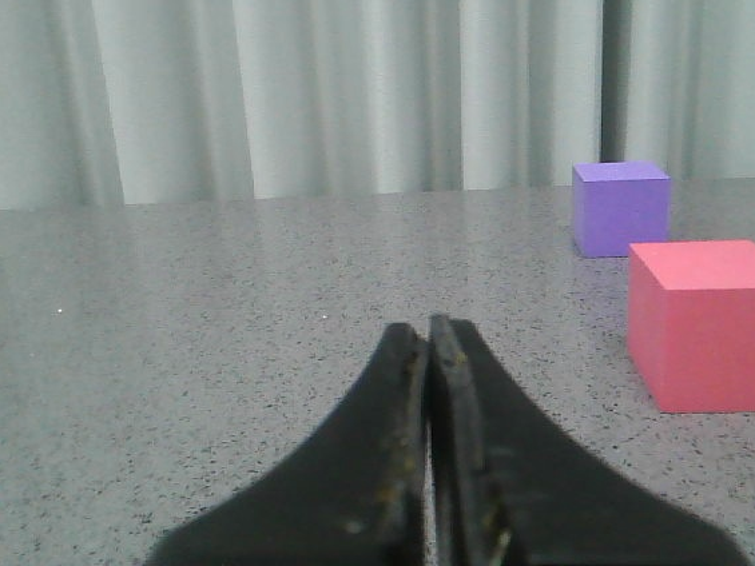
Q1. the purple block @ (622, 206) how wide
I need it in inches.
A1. 2.7 inches

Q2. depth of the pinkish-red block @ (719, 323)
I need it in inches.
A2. 11.2 inches

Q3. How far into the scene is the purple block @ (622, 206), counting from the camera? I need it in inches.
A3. 18.8 inches

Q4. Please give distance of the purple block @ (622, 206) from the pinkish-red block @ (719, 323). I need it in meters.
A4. 0.201 meters

